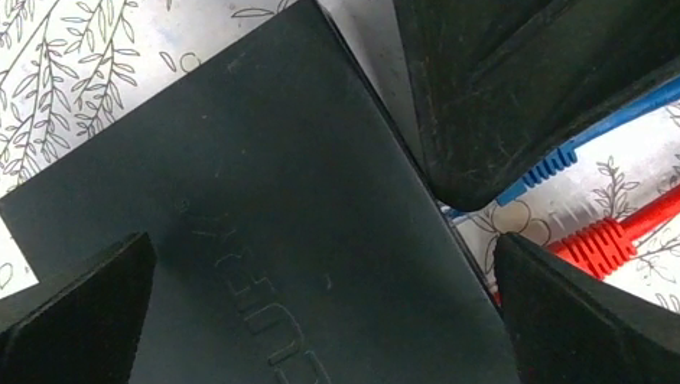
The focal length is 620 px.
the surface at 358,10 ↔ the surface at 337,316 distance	8.0 cm
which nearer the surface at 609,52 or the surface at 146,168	the surface at 609,52
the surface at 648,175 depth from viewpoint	15.8 cm
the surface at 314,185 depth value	14.7 cm
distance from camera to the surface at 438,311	14.6 cm
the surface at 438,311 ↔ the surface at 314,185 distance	4.1 cm
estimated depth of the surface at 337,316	15.0 cm
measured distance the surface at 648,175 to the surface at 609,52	5.9 cm
